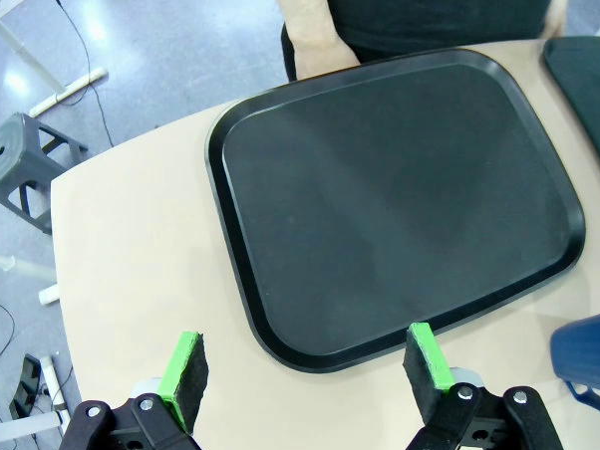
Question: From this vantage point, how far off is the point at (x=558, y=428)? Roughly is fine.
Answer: That's 25cm.

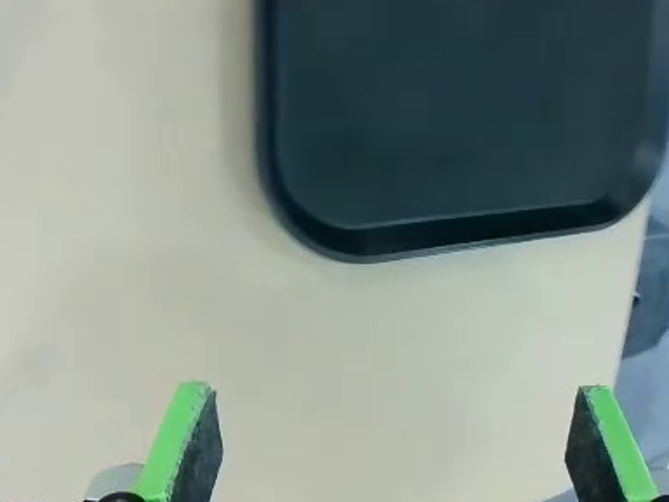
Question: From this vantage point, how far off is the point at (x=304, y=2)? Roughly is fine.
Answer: That's 27cm.

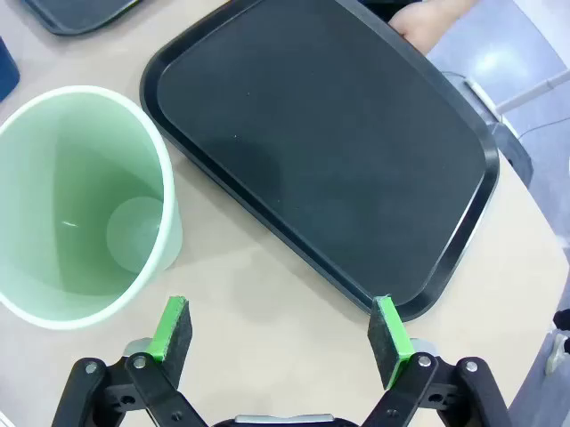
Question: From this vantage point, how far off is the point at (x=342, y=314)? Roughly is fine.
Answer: That's 27cm.

